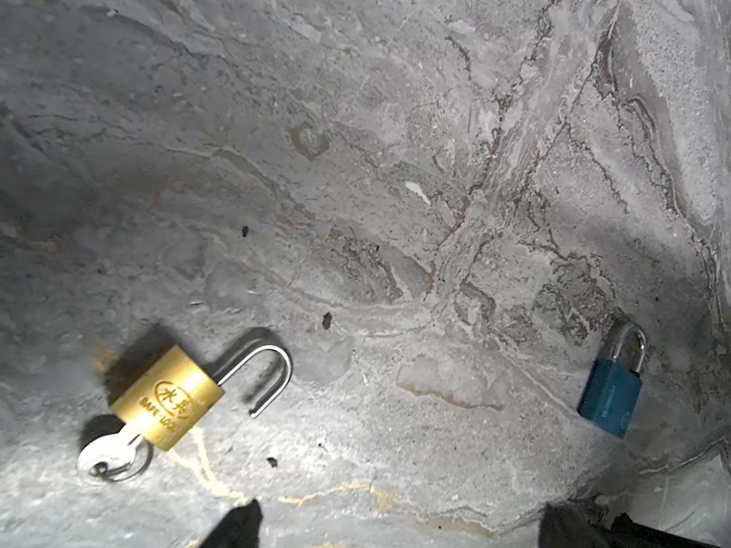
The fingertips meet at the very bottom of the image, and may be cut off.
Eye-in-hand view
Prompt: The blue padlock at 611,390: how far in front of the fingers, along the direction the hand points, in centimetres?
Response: The remaining forward travel before the fingers are even with the blue padlock at 611,390 is 14.5 cm.

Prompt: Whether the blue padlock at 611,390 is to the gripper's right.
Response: Yes.

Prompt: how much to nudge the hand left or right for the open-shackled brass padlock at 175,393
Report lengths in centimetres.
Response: Measured sideways from the fingers, the position of the open-shackled brass padlock at 175,393 is 6.9 cm left.

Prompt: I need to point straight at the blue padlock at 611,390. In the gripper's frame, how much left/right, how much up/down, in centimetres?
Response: Aligning the claw with the blue padlock at 611,390 in the gripper's own frame takes 12.1 cm right and 9.0 cm down.

